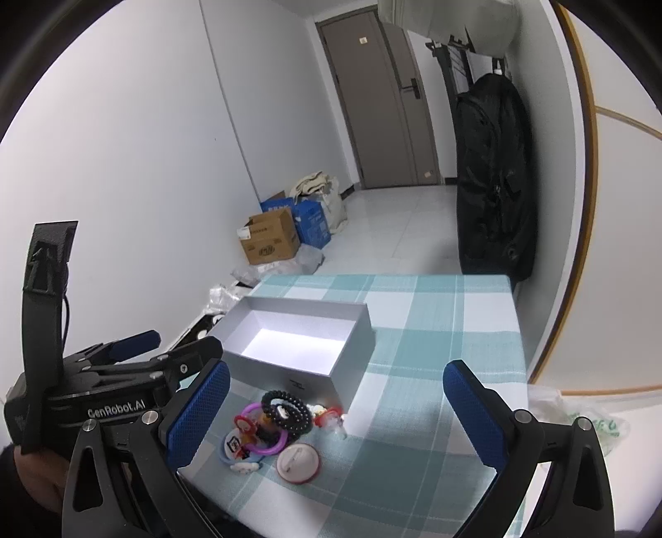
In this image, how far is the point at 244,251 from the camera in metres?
1.28

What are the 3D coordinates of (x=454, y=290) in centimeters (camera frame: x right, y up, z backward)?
(16.4, -0.5, -33.4)

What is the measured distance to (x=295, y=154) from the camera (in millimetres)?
1684

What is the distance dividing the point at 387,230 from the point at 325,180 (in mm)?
507

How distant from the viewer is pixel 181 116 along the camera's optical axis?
2.779 ft

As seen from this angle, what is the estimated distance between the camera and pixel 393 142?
2.14m

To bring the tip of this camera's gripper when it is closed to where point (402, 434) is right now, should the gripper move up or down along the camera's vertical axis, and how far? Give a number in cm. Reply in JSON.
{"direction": "down", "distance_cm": 9.3}

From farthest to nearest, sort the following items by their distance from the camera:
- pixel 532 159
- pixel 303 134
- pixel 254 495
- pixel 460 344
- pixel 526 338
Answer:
pixel 303 134 > pixel 526 338 > pixel 532 159 > pixel 460 344 > pixel 254 495

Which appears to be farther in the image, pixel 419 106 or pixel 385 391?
pixel 419 106

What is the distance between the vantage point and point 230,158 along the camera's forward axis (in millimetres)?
1189

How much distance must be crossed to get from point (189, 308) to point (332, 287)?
3.144 ft

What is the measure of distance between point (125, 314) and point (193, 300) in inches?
14.25

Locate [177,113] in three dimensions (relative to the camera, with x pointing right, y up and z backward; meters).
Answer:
(-0.769, 0.835, -0.827)

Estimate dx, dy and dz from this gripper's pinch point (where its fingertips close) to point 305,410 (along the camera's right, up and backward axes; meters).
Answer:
(-0.033, -0.083, -0.096)

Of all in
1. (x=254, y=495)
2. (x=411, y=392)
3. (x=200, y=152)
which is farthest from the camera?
(x=200, y=152)

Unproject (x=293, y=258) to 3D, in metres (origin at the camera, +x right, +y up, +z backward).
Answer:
(-0.224, 0.148, -1.281)

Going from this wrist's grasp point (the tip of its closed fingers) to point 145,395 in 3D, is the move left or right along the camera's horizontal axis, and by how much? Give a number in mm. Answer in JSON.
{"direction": "left", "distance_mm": 92}

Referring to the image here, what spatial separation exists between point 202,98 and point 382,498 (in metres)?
1.58

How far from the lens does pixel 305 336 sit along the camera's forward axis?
0.33 m

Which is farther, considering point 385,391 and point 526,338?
point 526,338

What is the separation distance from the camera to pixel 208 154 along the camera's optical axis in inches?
41.48

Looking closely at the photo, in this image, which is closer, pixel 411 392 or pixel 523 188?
pixel 411 392

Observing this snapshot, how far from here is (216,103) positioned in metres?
1.00

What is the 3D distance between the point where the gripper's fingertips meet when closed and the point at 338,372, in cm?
8.5

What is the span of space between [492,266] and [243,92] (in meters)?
1.62

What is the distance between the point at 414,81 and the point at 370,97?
0.47m

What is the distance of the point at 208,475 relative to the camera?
182mm
